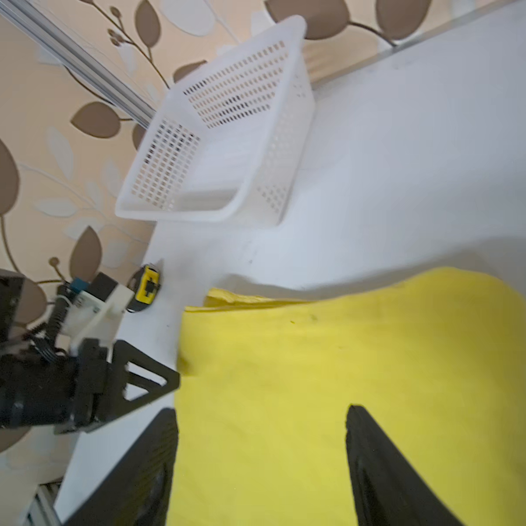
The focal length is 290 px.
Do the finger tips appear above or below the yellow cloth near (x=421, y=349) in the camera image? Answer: Below
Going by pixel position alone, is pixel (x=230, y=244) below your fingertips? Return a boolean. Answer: False
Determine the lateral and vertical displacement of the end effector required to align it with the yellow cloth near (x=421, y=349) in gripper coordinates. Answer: Right 11.9 centimetres; down 6.6 centimetres
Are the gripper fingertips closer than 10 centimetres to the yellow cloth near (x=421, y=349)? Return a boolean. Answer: False
